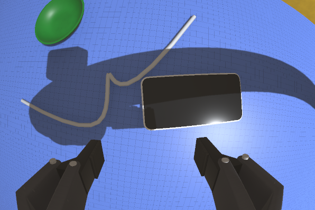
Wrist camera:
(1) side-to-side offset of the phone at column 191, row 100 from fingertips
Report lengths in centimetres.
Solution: 5.5 to the right
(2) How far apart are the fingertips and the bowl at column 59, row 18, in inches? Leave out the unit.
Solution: 9.7
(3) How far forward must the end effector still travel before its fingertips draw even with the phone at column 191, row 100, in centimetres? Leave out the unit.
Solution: 8.3
